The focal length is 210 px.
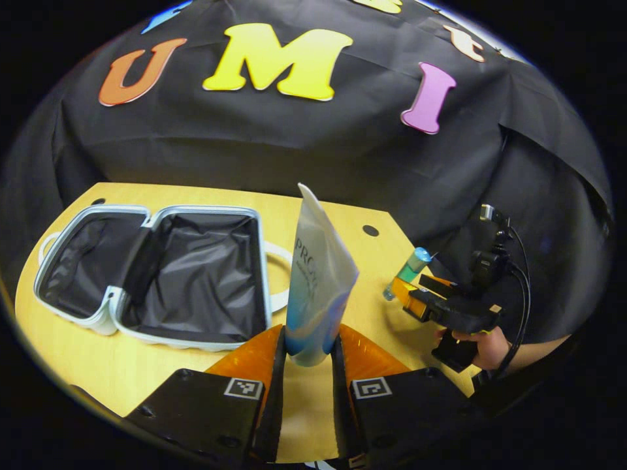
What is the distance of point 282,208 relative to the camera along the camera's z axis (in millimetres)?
582

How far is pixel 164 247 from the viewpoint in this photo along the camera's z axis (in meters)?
0.32

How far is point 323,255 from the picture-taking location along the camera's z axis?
0.278ft

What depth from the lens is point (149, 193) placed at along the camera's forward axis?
0.47m

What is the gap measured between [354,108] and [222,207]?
448mm

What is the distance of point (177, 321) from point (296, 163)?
20.44 inches

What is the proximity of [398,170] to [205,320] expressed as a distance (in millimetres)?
687

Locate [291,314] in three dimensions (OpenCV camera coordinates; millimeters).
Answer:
(-12, 50, 107)

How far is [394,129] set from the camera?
51.0 centimetres

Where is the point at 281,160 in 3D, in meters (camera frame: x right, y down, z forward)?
(-0.089, -0.239, 0.544)

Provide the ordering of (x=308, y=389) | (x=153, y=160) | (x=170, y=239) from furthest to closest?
(x=153, y=160) → (x=170, y=239) → (x=308, y=389)

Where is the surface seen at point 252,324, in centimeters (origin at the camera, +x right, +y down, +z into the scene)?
(-9.1, 15.2, 27.3)

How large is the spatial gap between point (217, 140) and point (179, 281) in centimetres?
42.2

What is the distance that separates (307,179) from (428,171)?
0.43 m

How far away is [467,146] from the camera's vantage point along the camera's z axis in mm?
559

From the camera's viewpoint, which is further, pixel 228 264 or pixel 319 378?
pixel 228 264

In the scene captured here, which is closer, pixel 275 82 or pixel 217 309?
pixel 217 309

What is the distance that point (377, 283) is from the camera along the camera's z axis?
440mm

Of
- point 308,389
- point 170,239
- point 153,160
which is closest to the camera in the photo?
point 308,389

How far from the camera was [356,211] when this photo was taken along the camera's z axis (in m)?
0.66

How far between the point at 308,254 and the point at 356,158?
56.2cm

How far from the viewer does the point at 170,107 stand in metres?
0.36
